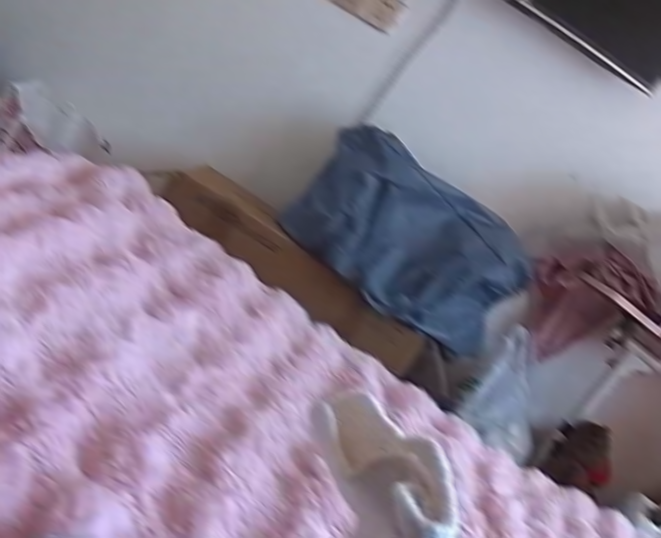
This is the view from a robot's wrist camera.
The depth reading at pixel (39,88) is one hundred sixty-seven centimetres.
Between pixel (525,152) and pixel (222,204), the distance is seventy-two centimetres.
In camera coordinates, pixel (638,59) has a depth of one hundred thirty-eight centimetres.
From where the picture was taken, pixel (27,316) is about forty-seven centimetres away.
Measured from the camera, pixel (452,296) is one hundred forty centimetres away.
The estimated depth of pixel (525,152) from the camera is one hundred fifty-five centimetres.
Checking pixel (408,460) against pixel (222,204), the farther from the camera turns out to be pixel (222,204).
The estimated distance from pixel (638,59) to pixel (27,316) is one hundred forty centimetres.
